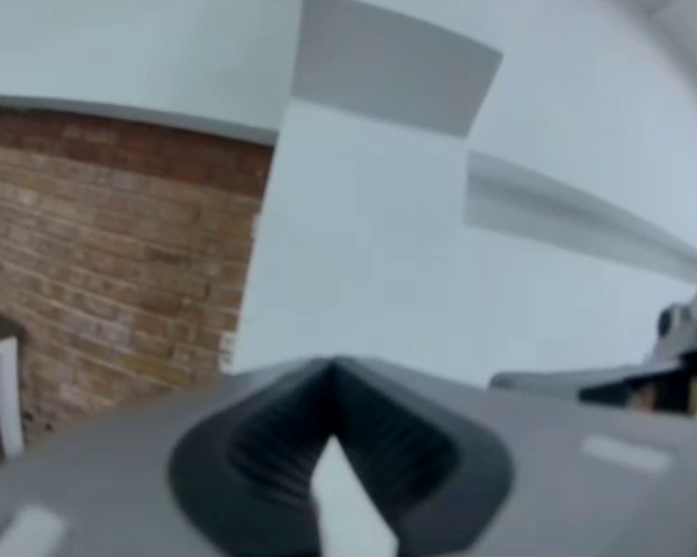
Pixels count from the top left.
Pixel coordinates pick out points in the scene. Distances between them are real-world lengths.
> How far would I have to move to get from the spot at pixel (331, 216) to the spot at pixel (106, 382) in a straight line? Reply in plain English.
Straight-line distance, the spot at pixel (331, 216) to the spot at pixel (106, 382): 75.0 cm.
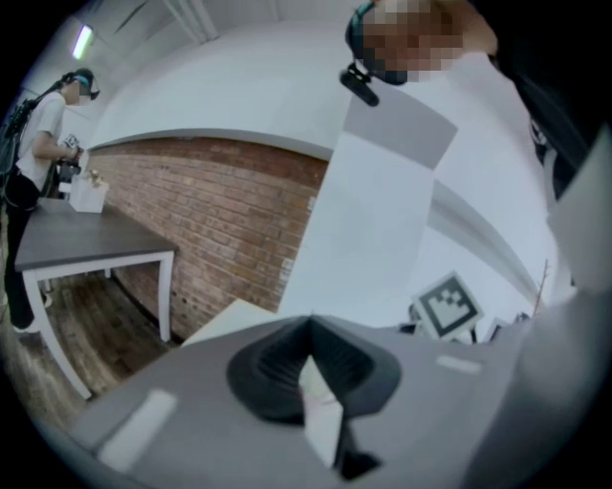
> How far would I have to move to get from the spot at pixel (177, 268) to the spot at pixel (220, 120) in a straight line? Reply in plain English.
Straight-line distance, the spot at pixel (177, 268) to the spot at pixel (220, 120): 84.7 cm.
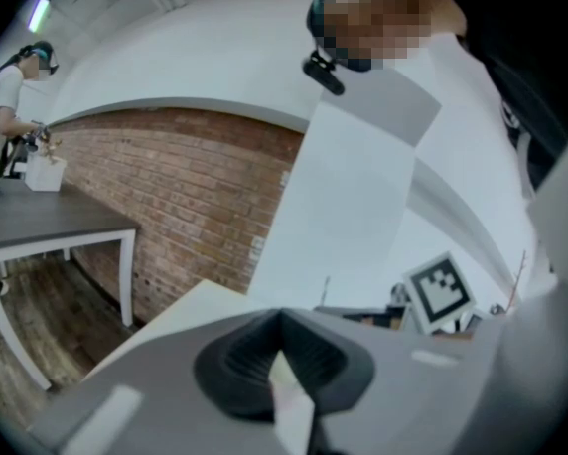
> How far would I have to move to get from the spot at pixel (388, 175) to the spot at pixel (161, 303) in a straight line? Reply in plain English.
Straight-line distance, the spot at pixel (388, 175) to the spot at pixel (161, 303): 121.6 cm.
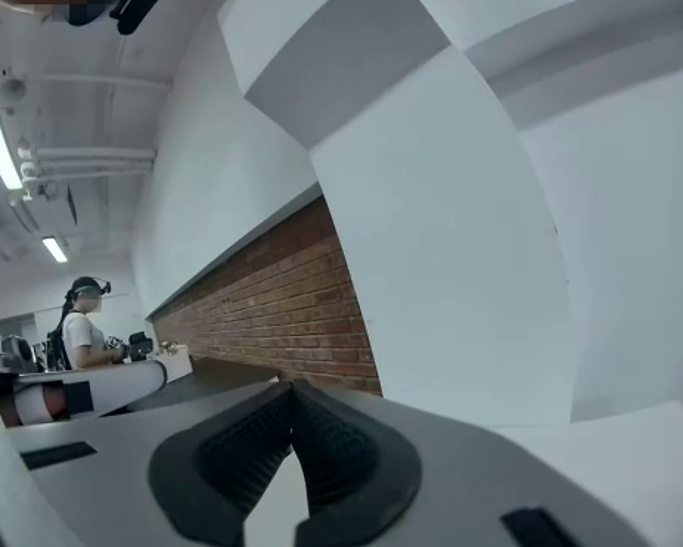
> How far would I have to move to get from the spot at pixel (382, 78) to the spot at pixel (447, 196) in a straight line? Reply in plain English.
Straight-line distance, the spot at pixel (382, 78) to the spot at pixel (447, 196): 27.2 cm.
